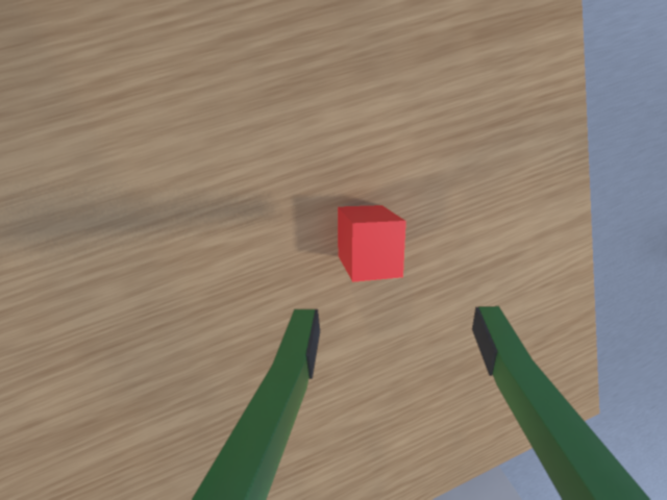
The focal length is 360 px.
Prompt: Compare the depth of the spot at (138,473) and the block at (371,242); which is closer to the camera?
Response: the block at (371,242)

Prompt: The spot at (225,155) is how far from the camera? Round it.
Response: 22 cm

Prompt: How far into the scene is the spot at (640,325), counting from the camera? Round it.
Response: 153 cm

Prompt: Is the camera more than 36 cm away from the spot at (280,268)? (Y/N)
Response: N

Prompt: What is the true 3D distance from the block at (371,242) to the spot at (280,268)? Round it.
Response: 8 cm

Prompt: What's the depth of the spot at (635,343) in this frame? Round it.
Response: 157 cm

